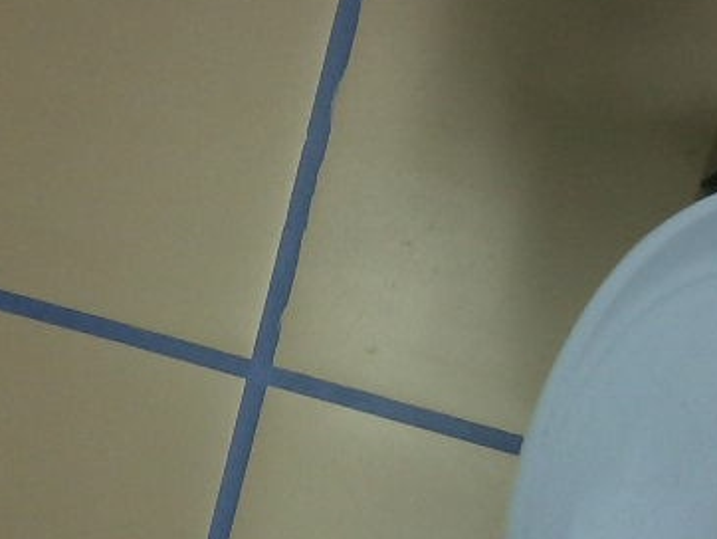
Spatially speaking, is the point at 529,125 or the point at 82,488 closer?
the point at 529,125

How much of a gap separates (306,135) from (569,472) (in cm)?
24.9

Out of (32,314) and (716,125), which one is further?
(32,314)

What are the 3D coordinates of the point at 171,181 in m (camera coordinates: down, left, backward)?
(-0.038, 0.081, -0.411)

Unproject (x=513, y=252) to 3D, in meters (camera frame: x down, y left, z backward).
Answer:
(-0.007, -0.067, -0.395)

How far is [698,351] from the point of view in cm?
18.6

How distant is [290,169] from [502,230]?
0.10m

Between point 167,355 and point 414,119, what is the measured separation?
0.16 metres

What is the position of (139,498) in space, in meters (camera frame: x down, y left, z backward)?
(0.108, 0.103, -0.442)

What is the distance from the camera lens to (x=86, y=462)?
1.450 ft

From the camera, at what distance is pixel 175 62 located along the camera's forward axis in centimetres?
40.0

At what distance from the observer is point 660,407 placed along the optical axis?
184 mm

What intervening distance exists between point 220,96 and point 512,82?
0.407 feet

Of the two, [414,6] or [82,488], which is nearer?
[414,6]

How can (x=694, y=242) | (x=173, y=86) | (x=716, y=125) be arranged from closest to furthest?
(x=694, y=242)
(x=716, y=125)
(x=173, y=86)

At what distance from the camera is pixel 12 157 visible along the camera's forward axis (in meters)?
0.42

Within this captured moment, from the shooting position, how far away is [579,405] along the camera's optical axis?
0.18 m

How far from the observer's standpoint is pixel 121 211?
0.42 metres

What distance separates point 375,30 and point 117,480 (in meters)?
0.24

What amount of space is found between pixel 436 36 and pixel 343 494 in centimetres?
21.1

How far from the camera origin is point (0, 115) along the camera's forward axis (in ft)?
1.36

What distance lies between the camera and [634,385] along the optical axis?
183mm

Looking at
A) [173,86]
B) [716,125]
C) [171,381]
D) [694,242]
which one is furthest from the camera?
[171,381]
